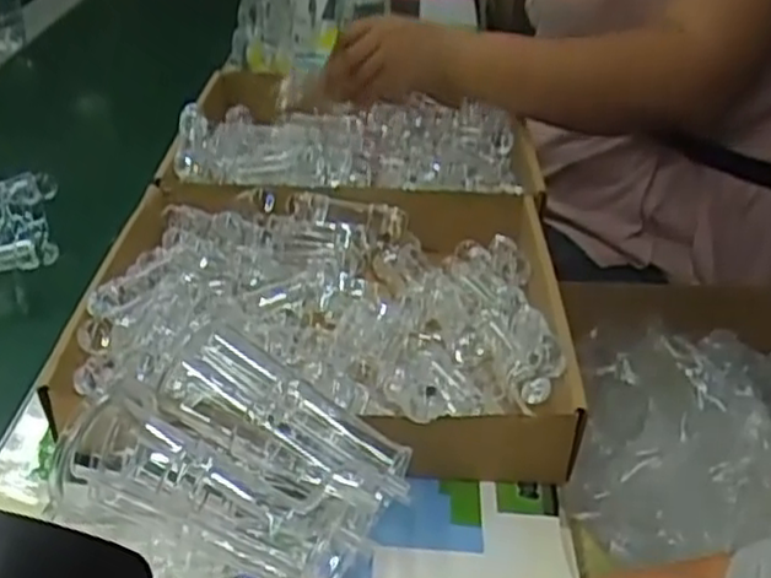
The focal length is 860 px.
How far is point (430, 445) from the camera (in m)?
0.572
